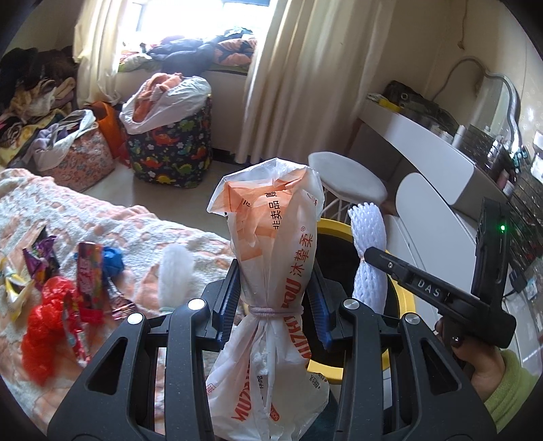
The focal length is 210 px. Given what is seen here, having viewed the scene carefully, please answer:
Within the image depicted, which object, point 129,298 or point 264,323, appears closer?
point 264,323

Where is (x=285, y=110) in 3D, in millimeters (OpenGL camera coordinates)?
(79, 598, -1081)

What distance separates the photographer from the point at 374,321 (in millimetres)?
62

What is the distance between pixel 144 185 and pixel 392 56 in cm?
170.1

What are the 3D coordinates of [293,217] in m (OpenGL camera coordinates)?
(0.010, -0.001, -0.096)

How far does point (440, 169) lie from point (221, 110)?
3.935 ft

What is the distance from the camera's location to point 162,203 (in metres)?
1.02

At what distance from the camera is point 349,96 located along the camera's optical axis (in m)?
0.98

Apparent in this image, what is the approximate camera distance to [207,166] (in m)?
1.22

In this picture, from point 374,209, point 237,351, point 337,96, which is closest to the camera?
point 237,351

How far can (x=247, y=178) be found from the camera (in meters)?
0.11

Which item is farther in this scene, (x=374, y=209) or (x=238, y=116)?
(x=238, y=116)

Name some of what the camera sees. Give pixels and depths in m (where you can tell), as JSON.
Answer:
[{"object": "red net", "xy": [43, 326]}, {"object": "blue scrap", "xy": [113, 261], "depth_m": 0.194}, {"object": "yellow-rimmed bin", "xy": [405, 299], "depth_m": 0.267}, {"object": "foam sleeve", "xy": [370, 227], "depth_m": 0.223}, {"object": "dinosaur-print hamper", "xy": [172, 149], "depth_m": 0.930}, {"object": "peach blanket", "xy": [101, 217], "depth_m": 0.257}]

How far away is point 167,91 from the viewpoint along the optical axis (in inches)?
29.94

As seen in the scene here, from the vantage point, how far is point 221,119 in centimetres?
120.5

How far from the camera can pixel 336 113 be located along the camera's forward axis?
3.386 feet

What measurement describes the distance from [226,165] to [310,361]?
4.499 ft

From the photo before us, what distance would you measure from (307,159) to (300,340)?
1.29 m
